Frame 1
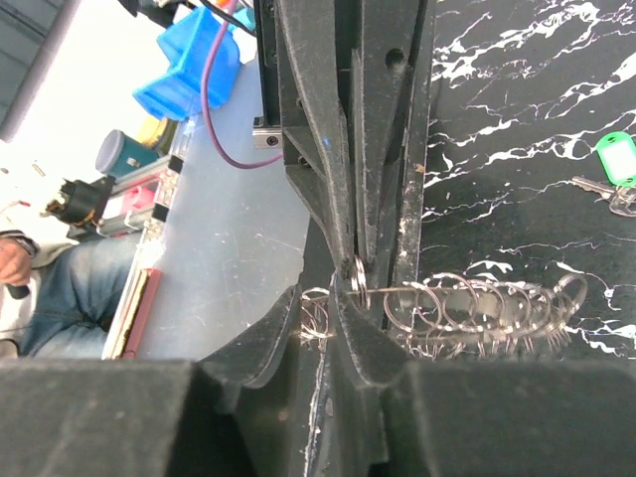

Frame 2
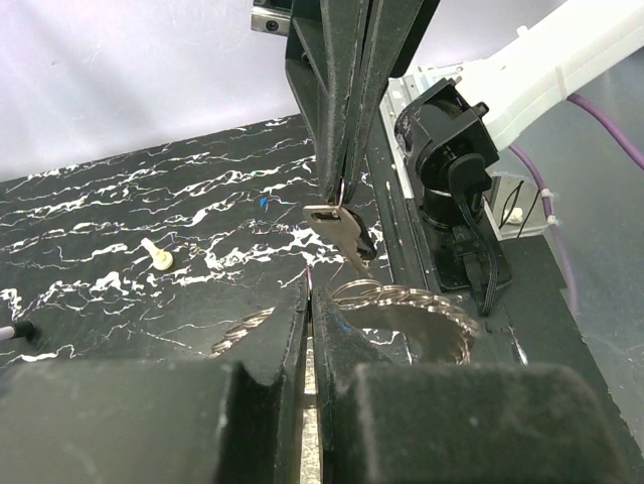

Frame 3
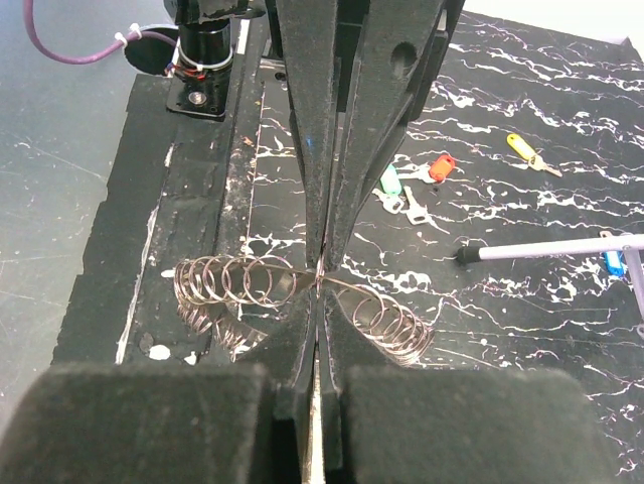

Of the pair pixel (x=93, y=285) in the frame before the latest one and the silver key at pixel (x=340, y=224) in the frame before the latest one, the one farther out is pixel (x=93, y=285) in the frame before the latest one.
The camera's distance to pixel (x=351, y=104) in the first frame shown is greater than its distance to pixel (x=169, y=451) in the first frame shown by 120 mm.
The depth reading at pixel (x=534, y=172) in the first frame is 334 mm.
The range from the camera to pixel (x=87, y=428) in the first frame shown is 30 mm.
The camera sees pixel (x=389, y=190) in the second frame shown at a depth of 495 mm.
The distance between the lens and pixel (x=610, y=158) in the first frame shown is 297 mm.
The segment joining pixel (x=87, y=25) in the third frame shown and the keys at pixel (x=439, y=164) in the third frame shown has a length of 492 mm.
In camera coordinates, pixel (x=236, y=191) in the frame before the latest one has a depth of 545 mm.
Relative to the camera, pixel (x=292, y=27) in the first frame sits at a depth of 140 mm.
